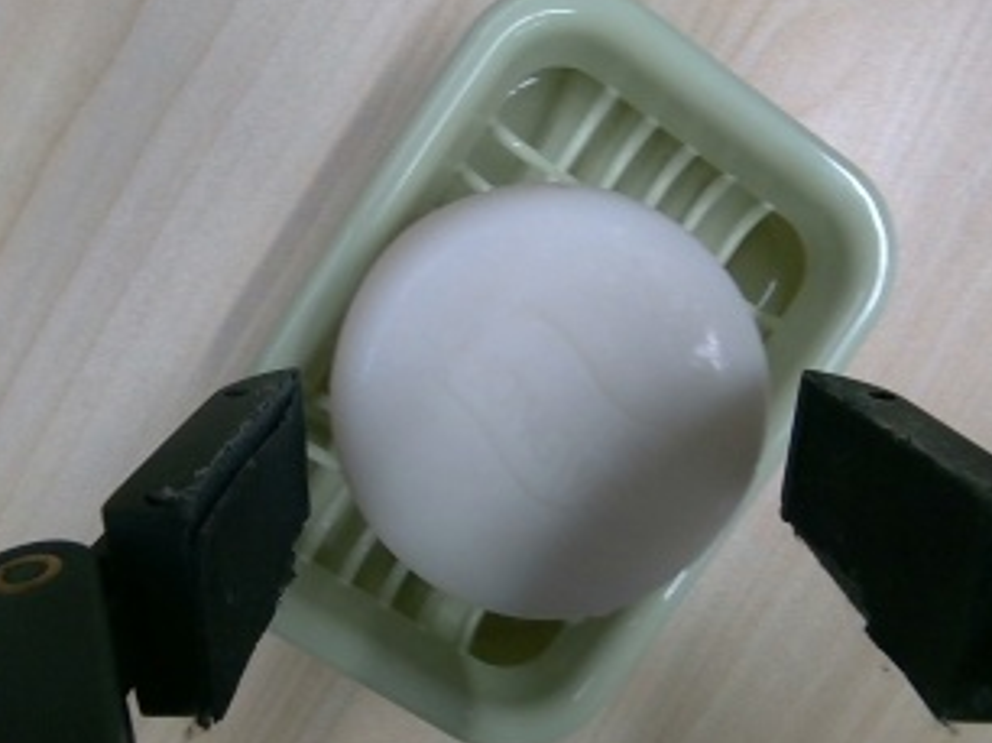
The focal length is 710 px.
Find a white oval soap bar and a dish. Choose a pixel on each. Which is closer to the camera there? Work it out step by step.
White oval soap bar: at (546, 400), depth ≈ 9.8 cm
Dish: at (802, 209), depth ≈ 12.5 cm
Comparison: 9.8 < 12.5
Answer: white oval soap bar
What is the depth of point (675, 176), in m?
0.13
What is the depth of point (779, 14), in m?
0.14
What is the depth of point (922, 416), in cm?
8.2
